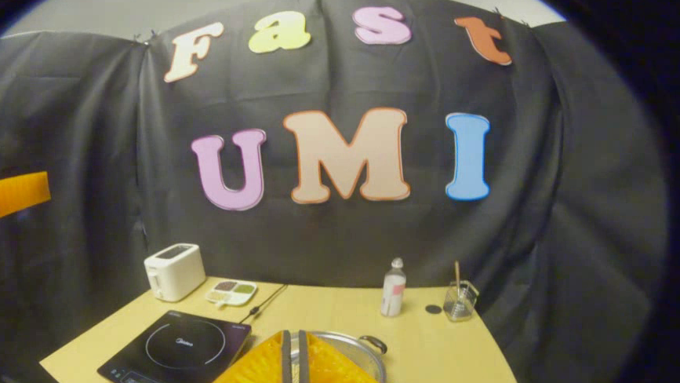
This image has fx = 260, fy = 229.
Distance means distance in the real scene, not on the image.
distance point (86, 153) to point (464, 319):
140 cm.
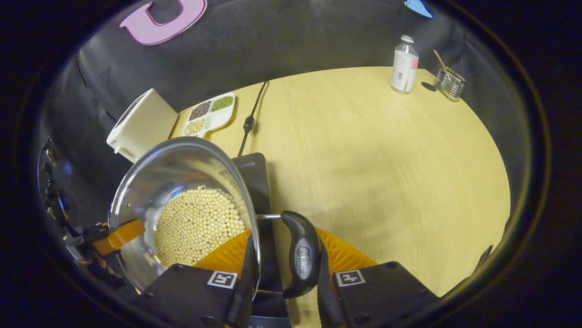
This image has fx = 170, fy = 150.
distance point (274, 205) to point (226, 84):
42 cm.
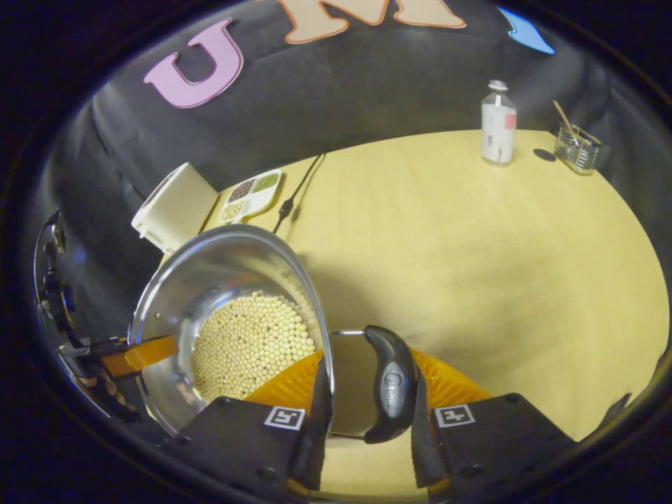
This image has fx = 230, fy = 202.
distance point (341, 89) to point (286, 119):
14 cm.
